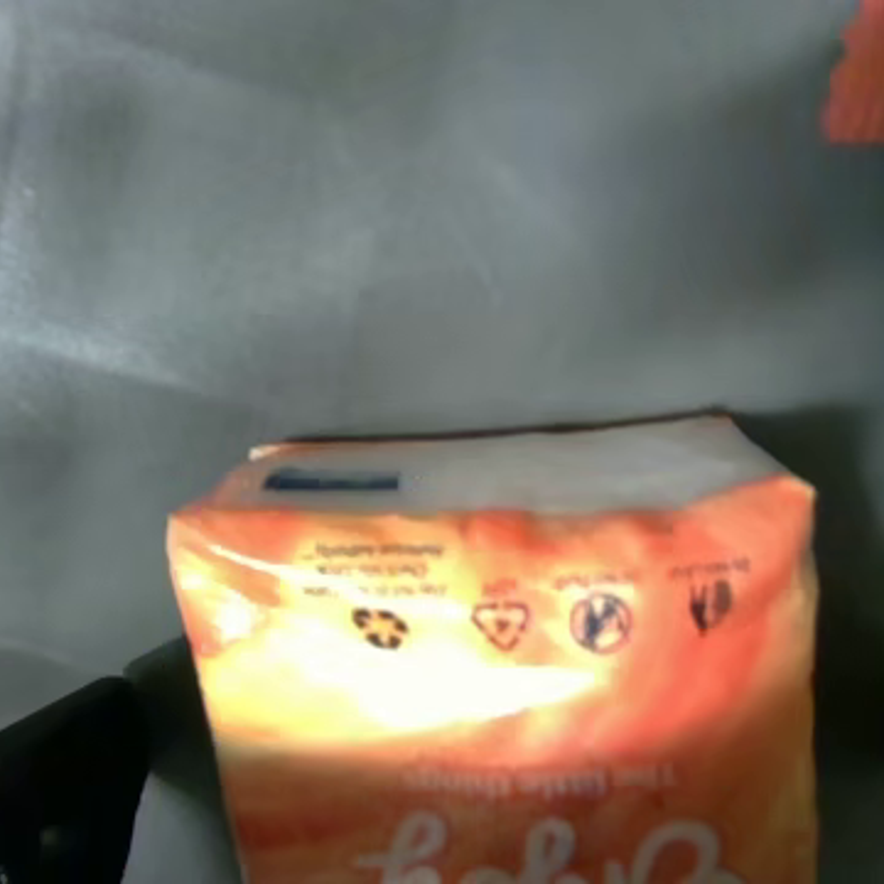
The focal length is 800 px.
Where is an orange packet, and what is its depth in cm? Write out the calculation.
Pixel: (497, 676)
Endpoints: (192, 649), (814, 649)
Apparent size = 814 − 192 = 622 px
Actual size ≈ 5.5 cm
Distance from the camera = focal length × actual size / apparent size = 800 × 5.5 / 622 = 7.1 cm
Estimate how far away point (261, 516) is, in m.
0.069
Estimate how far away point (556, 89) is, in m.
0.077
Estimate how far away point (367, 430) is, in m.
0.086
